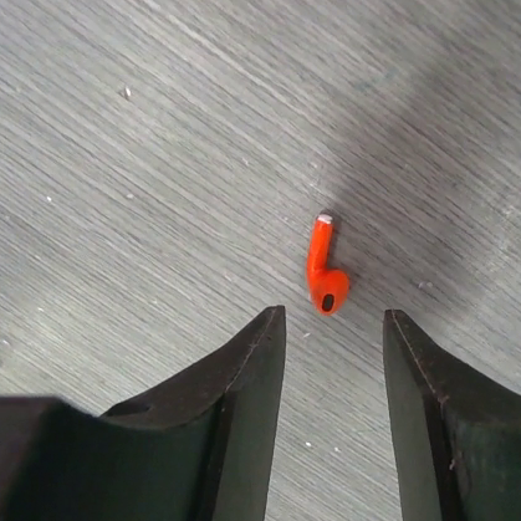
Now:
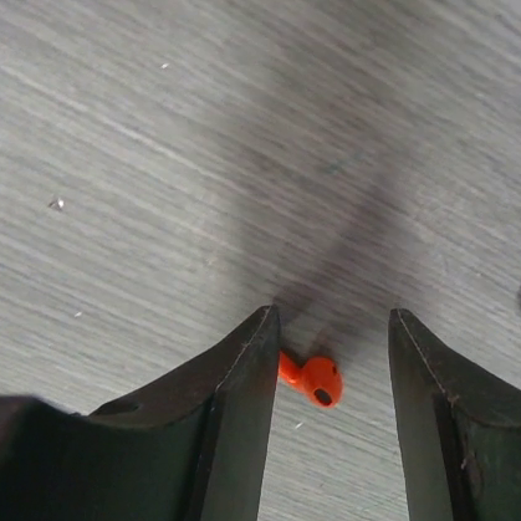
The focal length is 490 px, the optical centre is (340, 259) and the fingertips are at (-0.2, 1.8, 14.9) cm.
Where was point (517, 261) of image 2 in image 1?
out of view
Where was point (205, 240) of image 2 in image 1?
[244, 141]
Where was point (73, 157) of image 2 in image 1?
[143, 50]
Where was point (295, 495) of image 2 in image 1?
[295, 404]
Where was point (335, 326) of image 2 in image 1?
[350, 241]
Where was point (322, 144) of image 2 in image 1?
[359, 61]
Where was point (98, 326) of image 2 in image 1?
[145, 210]
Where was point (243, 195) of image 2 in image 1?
[282, 103]
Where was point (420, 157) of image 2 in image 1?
[450, 83]
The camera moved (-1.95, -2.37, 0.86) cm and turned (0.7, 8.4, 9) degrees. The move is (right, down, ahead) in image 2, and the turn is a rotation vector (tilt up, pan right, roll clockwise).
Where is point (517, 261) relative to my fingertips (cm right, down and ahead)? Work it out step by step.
Match in image 1: out of view, so can't triangulate
Depth by eye ≈ 14.8 cm
Right of the camera = (x − centre x) × depth ÷ focal length = (517 − 340) × 14.8 ÷ 490 = 5.3 cm
Down from the camera = (y − centre y) × depth ÷ focal length = (261 − 259) × 14.8 ÷ 490 = 0.1 cm
From the fingertips = (right, down, depth) − fingertips = (5.3, 0.1, 14.8) − (-0.2, 1.8, 14.9) = (5.5, -1.7, -0.1) cm
Between the fingers? no
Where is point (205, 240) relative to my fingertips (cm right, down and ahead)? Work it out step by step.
Match in image 1: (244, 141)
Lens distortion: small
With the camera's turn undone = (244, 141) rotated by (-0.7, -8.4, -9) degrees = (149, 165)
Shift in y = 165 − 240 = -75 px
Pixels from centre = 165 − 259 = -94 px
Depth = (focal length × move down − pixels from centre × move ahead) ÷ shift = (490 × (-2.37) − (-94) × 0.86) ÷ (-75) = (-1161.3 − (-80.84)) ÷ (-75) = -1080.46 ÷ (-75) = 14.4 cm
Right of the camera = (x − centre x) × depth ÷ focal length = (205 − 340) × 14.4 ÷ 490 = -4.0 cm
Down from the camera = (y − centre y) × depth ÷ focal length = (240 − 259) × 14.4 ÷ 490 = -0.6 cm
From the fingertips = (right, down, depth) − fingertips = (-4.0, -0.6, 14.4) − (-0.2, 1.8, 14.9) = (-3.8, -2.4, -0.5) cm
Between the fingers? no
